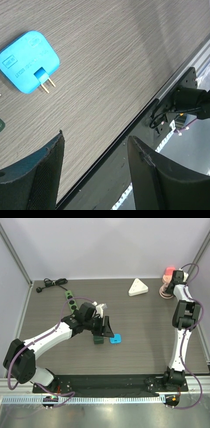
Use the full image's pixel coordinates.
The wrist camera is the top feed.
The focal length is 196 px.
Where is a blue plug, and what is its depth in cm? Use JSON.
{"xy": [21, 57], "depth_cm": 22.1}
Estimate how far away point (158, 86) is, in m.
0.437
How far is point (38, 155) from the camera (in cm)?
9.8
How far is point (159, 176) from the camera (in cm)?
7.3
